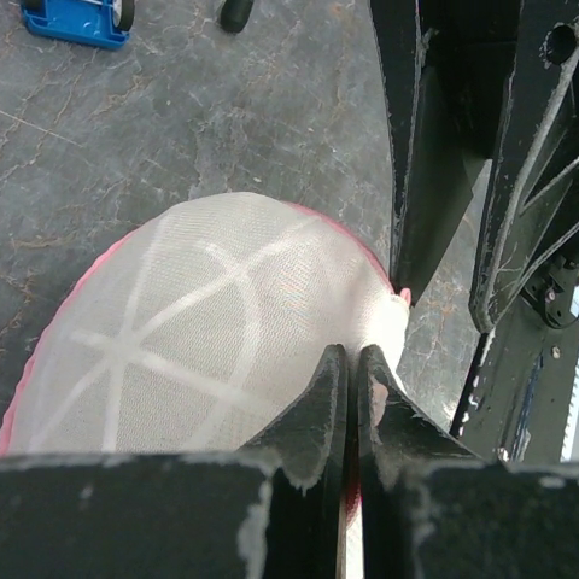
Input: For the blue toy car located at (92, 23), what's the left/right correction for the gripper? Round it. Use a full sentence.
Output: The sideways correction needed to align the end effector with the blue toy car located at (92, 23) is 16cm to the left.
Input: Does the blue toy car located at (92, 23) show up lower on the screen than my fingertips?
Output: No.
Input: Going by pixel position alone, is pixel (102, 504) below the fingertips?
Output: Yes.
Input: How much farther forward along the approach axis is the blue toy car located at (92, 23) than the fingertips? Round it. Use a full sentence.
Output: The blue toy car located at (92, 23) lies ahead of the gripper tips, along the gripper axis, by 24cm.
